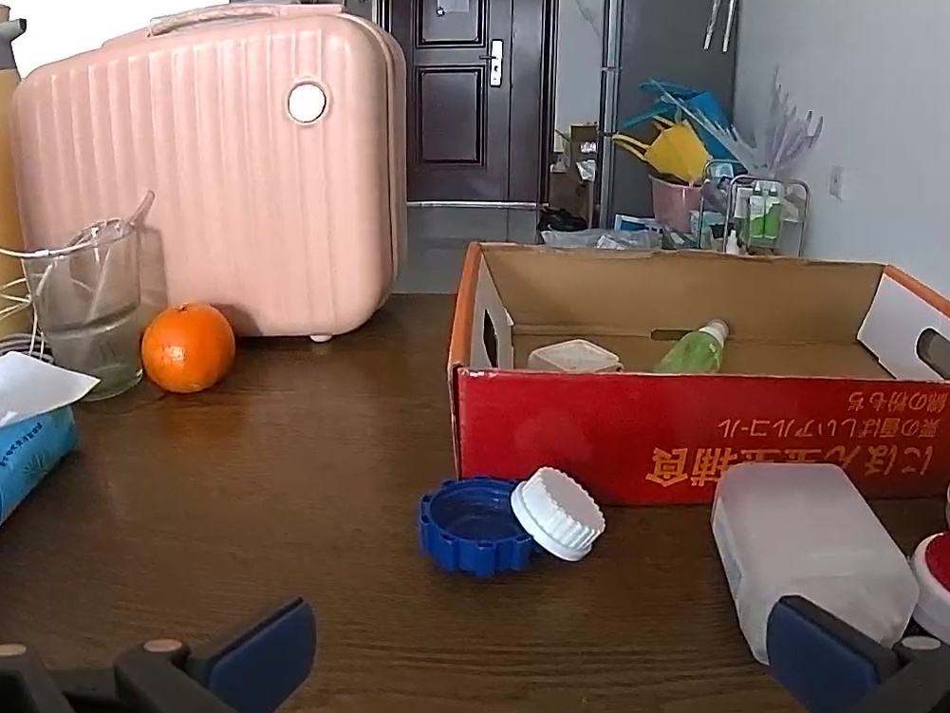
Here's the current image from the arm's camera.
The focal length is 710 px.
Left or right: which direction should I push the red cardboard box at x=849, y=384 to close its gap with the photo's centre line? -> left
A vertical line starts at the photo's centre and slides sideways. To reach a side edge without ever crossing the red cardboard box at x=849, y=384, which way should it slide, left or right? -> left
